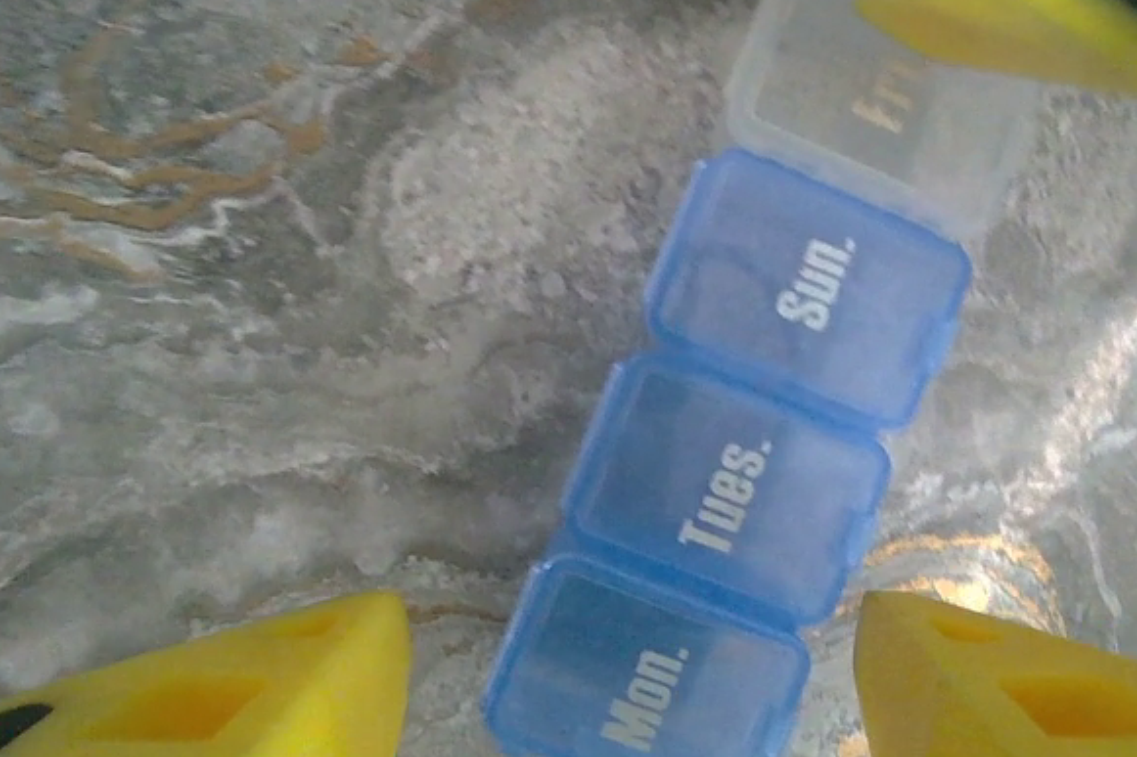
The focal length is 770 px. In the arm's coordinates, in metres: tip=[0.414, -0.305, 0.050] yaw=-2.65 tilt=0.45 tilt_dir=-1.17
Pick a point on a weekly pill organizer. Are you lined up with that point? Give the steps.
Weekly pill organizer: pixel (811, 282)
Spot straight below the gripper: (630, 616)
Offset right in the picture ≈ 0.024 m
Offset up in the picture ≈ 0.044 m
Picture right, in the arm's axes = (cos(yaw), sin(yaw)) = (cos(-2.65), sin(-2.65)) = (-0.882, -0.472)
Picture up, in the arm's axes = (-sin(yaw), cos(yaw)) = (0.472, -0.882)
Move = offset right × picture right + offset up × picture up = 0.024 × (-0.882, -0.472) + 0.044 × (0.472, -0.882) = (0.000, -0.050) m
Target = tip + move = (0.414, -0.305) + (0.000, -0.050) = (0.414, -0.355) m
Length of the move = √(0.000² + (-0.050)²) = 0.050 m
Lined up (within 0.02 m)? 0.050 ≥ 0.02, so no
